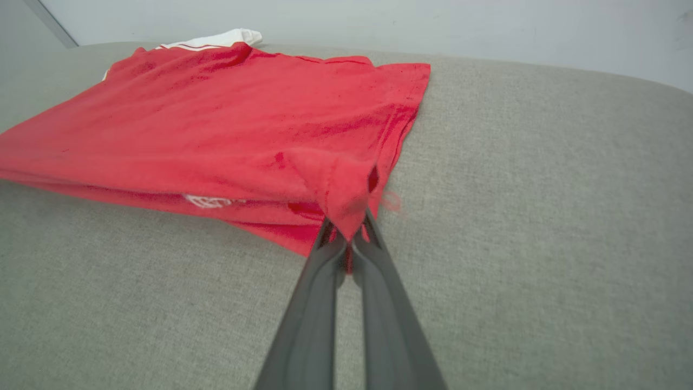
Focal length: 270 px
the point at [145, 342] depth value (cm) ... 16.7
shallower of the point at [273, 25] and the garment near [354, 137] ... garment near [354, 137]
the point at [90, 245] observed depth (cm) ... 20.7
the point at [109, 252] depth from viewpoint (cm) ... 20.2
